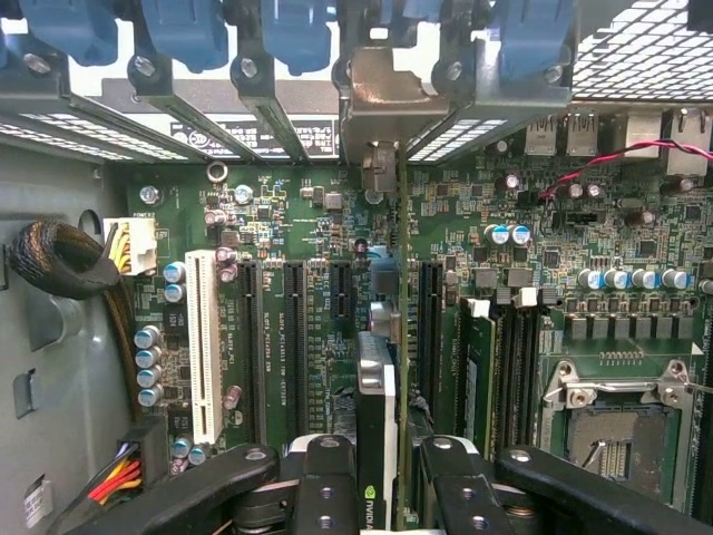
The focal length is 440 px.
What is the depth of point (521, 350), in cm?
20.7
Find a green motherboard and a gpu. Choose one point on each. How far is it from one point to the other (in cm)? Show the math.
Green motherboard: pixel (322, 222), depth ~ 19.9 cm
Gpu: pixel (377, 401), depth ~ 13.2 cm
Offset across the image ~ 6.5 cm
Depth offset = 19.9 - 13.2 = 6.7 cm
Total distance = sqrt(offset across the image**2 + depth offset**2) = sqrt(6.5**2 + 6.7**2) = 9.3 cm
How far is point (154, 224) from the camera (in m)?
0.20
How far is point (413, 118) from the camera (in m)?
0.10
